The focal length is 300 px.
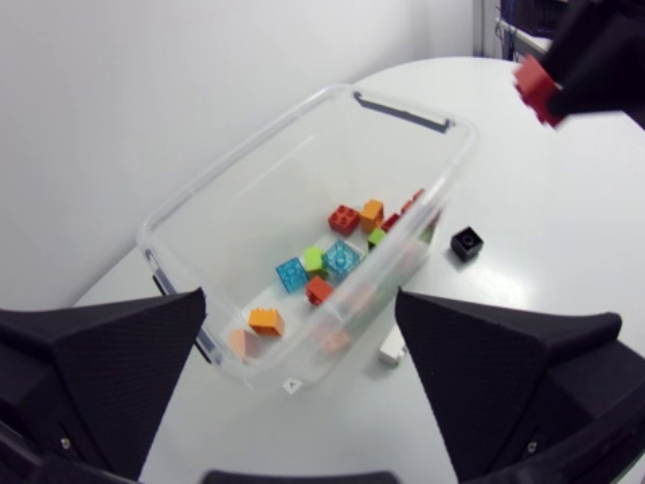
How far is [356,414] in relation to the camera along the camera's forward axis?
0.909 ft

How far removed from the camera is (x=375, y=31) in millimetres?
671

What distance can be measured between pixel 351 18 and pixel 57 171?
27.66 inches

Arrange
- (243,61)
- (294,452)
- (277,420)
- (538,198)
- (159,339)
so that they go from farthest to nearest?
(243,61), (538,198), (277,420), (294,452), (159,339)

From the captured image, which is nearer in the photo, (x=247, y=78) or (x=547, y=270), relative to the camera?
(x=547, y=270)

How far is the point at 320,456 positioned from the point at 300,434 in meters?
0.03

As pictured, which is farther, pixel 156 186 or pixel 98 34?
pixel 156 186

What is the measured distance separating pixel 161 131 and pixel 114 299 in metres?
0.29

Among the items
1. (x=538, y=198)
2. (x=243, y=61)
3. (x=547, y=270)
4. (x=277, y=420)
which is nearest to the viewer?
(x=277, y=420)

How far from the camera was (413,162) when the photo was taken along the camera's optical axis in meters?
0.32

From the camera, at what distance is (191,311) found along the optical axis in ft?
0.29

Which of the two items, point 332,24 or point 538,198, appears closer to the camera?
point 538,198

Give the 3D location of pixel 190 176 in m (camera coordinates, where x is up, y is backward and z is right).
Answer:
(0.119, -0.517, -0.245)

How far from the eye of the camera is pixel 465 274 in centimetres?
34.7

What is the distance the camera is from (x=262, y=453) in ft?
0.86

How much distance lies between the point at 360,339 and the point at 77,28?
0.56 m

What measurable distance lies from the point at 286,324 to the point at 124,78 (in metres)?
0.42

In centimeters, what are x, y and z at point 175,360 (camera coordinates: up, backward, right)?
(-3.6, -7.7, -4.2)

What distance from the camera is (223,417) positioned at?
0.957 feet

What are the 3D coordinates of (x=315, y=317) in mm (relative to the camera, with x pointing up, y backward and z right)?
(-42, -165, -4)

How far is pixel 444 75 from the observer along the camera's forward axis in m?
0.65

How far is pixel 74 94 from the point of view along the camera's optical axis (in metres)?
0.29

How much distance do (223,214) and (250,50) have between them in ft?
1.22
